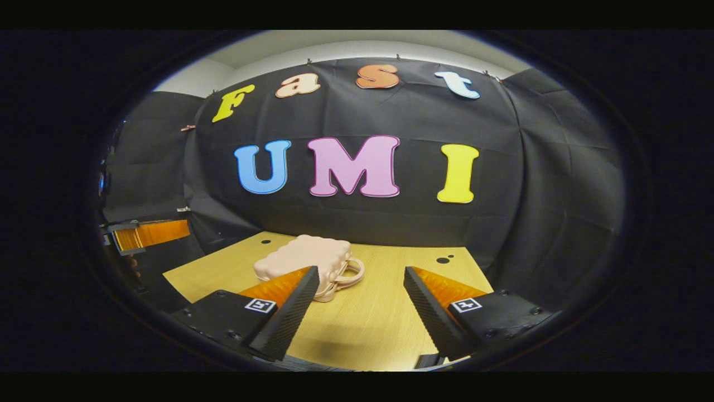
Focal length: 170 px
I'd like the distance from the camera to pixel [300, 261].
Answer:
16.1 inches
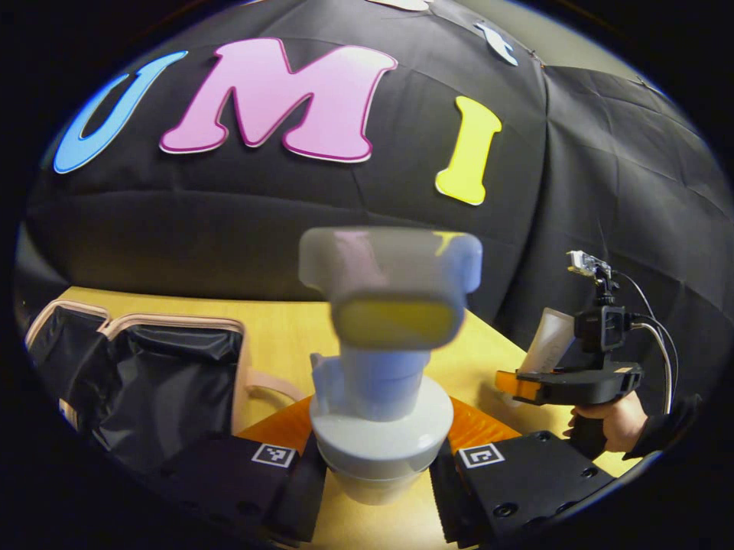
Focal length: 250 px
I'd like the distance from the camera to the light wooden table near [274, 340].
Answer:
15.9 inches
